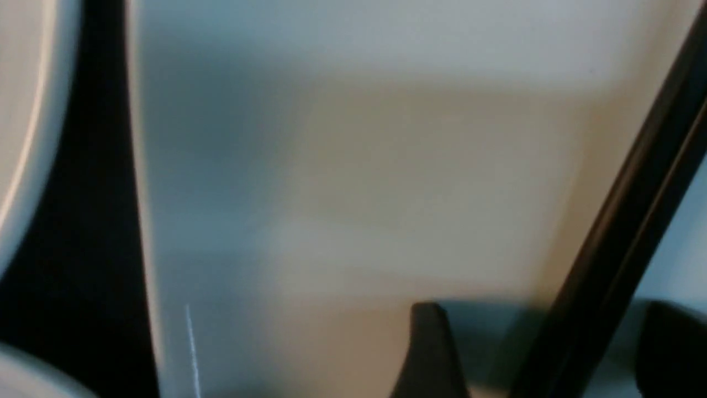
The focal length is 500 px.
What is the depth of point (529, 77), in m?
0.102
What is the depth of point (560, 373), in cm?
11.7
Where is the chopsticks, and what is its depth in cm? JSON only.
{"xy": [623, 243], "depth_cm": 10.7}
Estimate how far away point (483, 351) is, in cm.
12.1
